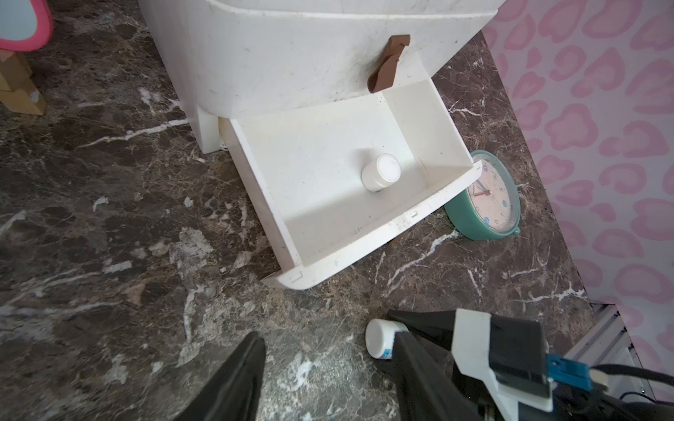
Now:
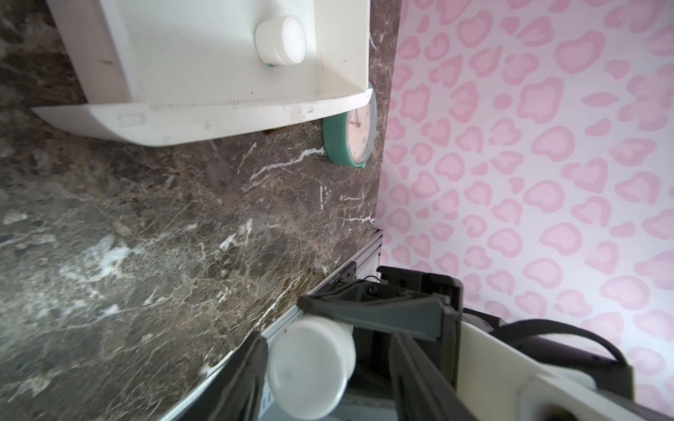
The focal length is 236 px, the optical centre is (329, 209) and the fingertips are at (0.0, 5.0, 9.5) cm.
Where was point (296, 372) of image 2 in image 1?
out of view
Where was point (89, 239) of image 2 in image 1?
[289, 356]
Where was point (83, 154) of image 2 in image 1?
[281, 299]
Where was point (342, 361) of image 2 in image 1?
out of view
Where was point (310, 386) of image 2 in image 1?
out of view
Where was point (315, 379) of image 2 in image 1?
out of view
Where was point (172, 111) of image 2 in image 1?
[315, 263]
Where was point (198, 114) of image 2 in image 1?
[329, 258]
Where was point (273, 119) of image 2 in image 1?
[383, 236]
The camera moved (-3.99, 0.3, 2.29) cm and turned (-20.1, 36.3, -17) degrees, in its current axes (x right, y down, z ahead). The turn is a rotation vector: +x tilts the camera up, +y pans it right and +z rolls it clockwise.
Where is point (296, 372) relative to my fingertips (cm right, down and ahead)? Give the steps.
In image 1: out of view, so can't triangulate
Depth ≈ 9.6 cm
Right of the camera ≈ -1.3 cm
Down from the camera ≈ 6.2 cm
Offset = (right, down, depth) - fingertips = (-1.3, 6.2, 9.6) - (0.0, 5.0, 9.5) = (-1.3, 1.2, 0.1) cm
Would the fingertips close on that exact spot? maybe
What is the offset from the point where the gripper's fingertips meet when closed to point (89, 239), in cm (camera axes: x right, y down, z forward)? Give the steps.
In image 1: (289, 356)
Lens distortion: small, but non-square pixels can throw off triangulation
Depth ≈ 14.6 cm
Right of the camera ≈ -14.9 cm
Down from the camera ≈ 1.7 cm
Offset = (right, down, depth) - fingertips = (-14.9, 1.7, 14.6) - (0.0, 5.0, 9.5) = (-14.9, -3.3, 5.1) cm
Would the fingertips close on that exact spot? no
